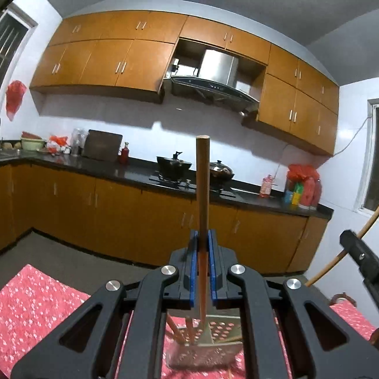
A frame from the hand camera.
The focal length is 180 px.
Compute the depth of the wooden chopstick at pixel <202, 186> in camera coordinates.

92 millimetres.

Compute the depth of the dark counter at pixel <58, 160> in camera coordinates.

1243 millimetres.

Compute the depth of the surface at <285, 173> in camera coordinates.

1968 millimetres.

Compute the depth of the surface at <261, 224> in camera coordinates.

1439 millimetres.

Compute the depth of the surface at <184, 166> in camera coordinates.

1496 millimetres.

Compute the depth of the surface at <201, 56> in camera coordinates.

1506 millimetres.

